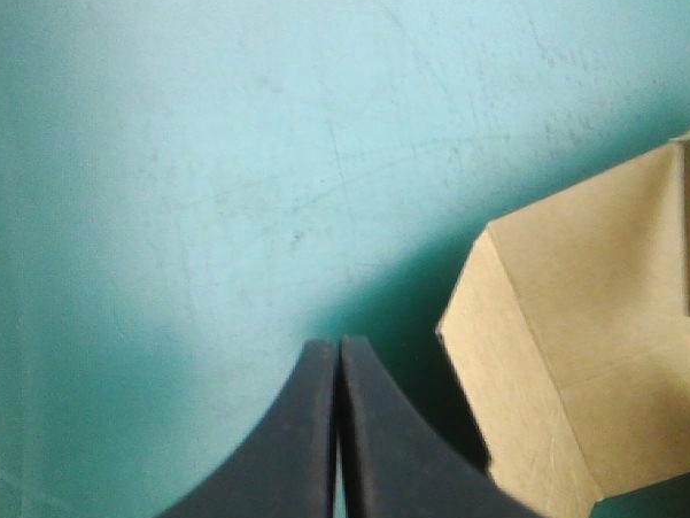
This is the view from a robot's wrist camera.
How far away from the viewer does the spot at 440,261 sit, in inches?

Its depth is about 12.8 in.

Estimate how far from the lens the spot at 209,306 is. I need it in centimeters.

The camera is 27.1 cm from the spot at 209,306.

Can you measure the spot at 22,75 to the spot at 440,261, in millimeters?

Approximately 228 mm.

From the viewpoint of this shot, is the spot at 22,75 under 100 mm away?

No.

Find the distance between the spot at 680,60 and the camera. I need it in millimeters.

The depth is 425 mm.

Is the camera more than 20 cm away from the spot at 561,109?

Yes.

